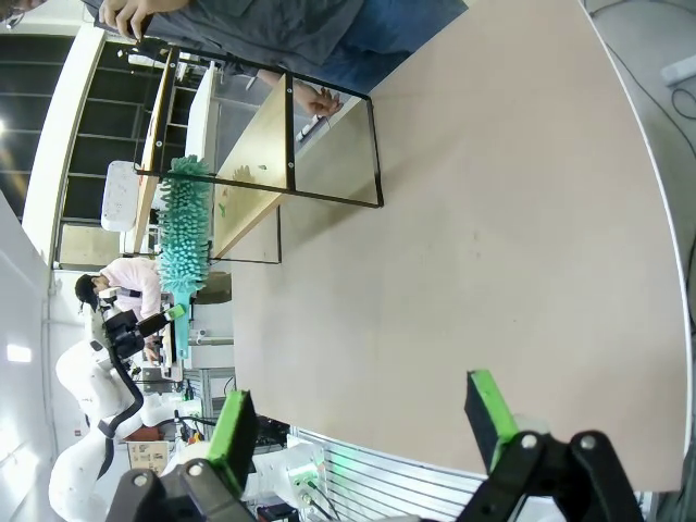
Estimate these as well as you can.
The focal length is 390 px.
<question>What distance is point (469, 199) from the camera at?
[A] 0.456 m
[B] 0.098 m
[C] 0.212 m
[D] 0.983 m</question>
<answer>A</answer>
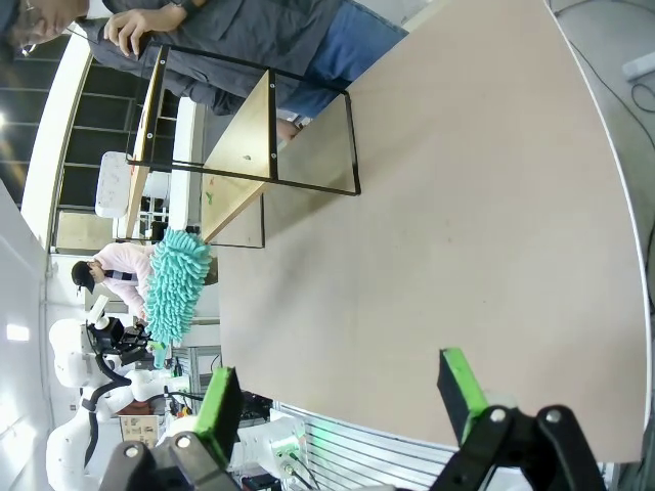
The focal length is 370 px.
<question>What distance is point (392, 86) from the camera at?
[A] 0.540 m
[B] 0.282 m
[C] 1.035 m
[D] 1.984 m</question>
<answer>A</answer>
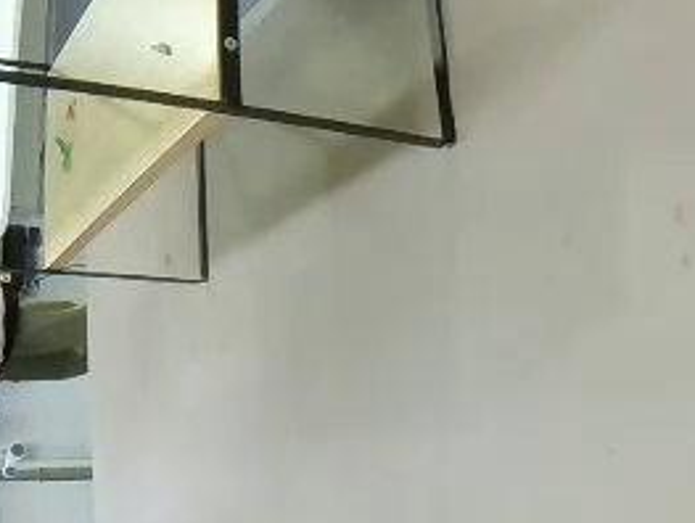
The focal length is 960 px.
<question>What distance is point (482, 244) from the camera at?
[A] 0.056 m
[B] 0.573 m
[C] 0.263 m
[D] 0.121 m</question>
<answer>B</answer>
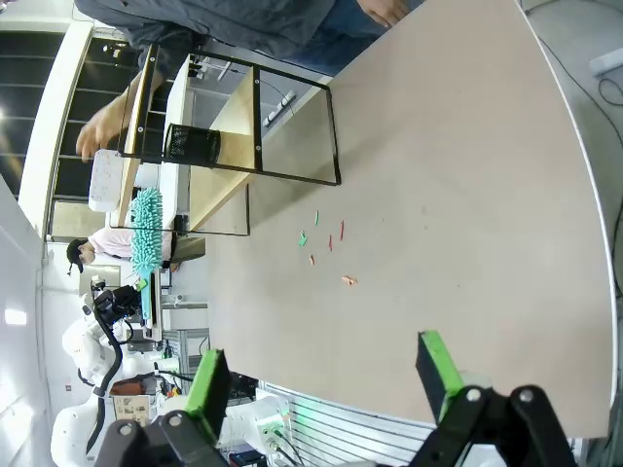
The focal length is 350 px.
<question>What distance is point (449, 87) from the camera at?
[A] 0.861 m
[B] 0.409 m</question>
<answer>B</answer>
